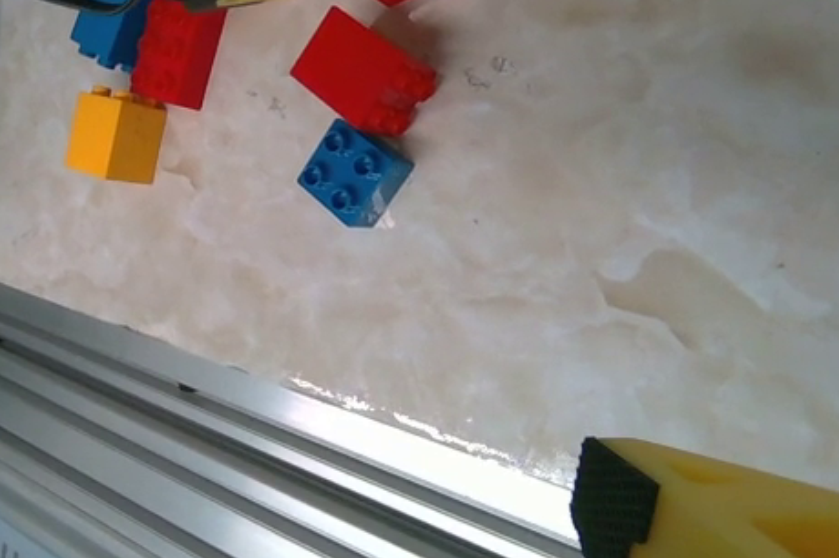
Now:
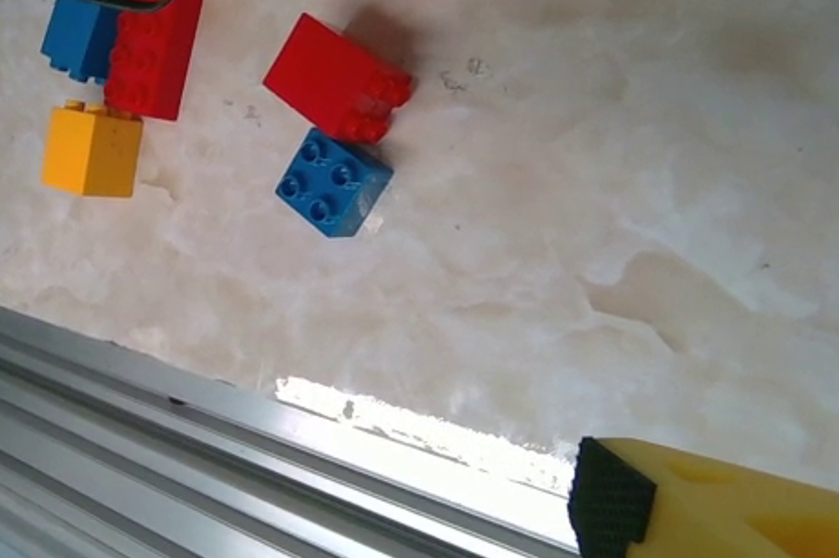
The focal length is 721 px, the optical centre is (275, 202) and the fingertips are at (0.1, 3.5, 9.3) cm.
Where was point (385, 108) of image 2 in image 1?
[409, 102]
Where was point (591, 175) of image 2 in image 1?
[610, 174]
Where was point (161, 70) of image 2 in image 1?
[188, 59]
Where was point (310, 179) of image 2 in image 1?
[333, 169]
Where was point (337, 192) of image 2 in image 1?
[359, 182]
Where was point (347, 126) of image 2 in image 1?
[371, 118]
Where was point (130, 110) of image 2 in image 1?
[155, 97]
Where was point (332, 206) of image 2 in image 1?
[353, 196]
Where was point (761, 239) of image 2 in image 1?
[777, 240]
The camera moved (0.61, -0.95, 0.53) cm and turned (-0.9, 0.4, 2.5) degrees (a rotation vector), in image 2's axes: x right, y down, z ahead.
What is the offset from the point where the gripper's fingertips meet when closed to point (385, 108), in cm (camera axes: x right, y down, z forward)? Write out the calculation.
Match in image 1: (409, 102)
Lens distortion: small
Without the rotation = (409, 102) rotated by (0.9, -0.4, -2.5) degrees = (399, 85)
Disparity in y = 85 − 108 = -23 px
Pixels from centre = 85 − 202 = -117 px
Depth = (focal length × move down − pixels from centre × move ahead) / disparity = (721 × (-0.95) − (-117) × 0.53) / (-23) = (-684.95 − (-62.01)) / (-23) = -622.94 / (-23) = 27.1 cm
Right of the camera = (x − centre x) × depth / focal length = (385 − 275) × 27.1 / 721 = 4.1 cm
Down from the camera = (y − centre y) × depth / focal length = (108 − 202) × 27.1 / 721 = -3.5 cm
From the fingertips = (right, down, depth) − fingertips = (4.1, -3.5, 27.1) − (0.1, 3.5, 9.3) = (4.0, -7.0, 17.8) cm
Between the fingers? no
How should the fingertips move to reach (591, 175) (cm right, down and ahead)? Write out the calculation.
Match in image 1: (610, 174)
Lens distortion: small
Without the rotation = (610, 174) rotated by (0.9, -0.4, -2.5) degrees = (602, 148)
Disparity in y = 148 − 175 = -27 px
Pixels from centre = 148 − 202 = -54 px
Depth = (focal length × move down − pixels from centre × move ahead) / disparity = (721 × (-0.95) − (-54) × 0.53) / (-27) = (-684.95 − (-28.62)) / (-27) = -656.33 / (-27) = 24.3 cm
Right of the camera = (x − centre x) × depth / focal length = (591 − 275) × 24.3 / 721 = 10.7 cm
Down from the camera = (y − centre y) × depth / focal length = (175 − 202) × 24.3 / 721 = -0.9 cm
From the fingertips = (right, down, depth) − fingertips = (10.7, -0.9, 24.3) − (0.1, 3.5, 9.3) = (10.6, -4.4, 15.0) cm
Between the fingers? no
